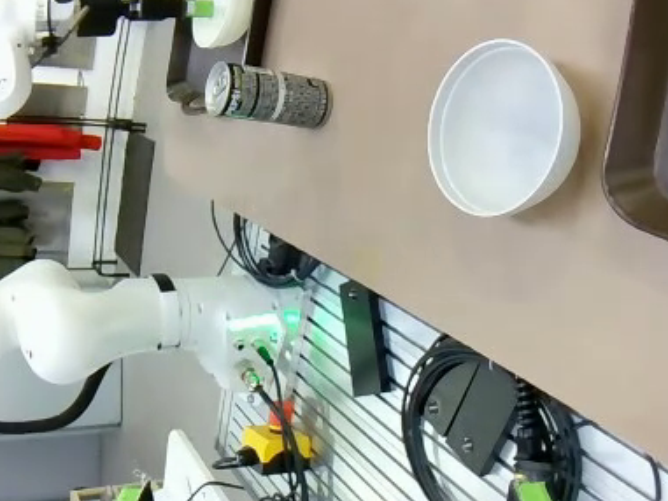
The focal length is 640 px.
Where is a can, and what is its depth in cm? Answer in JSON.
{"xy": [239, 91], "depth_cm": 56.2}
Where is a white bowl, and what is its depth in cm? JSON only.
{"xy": [505, 119], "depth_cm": 42.0}
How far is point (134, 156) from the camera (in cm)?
395.4
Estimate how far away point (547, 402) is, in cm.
56.3
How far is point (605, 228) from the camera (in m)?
0.362
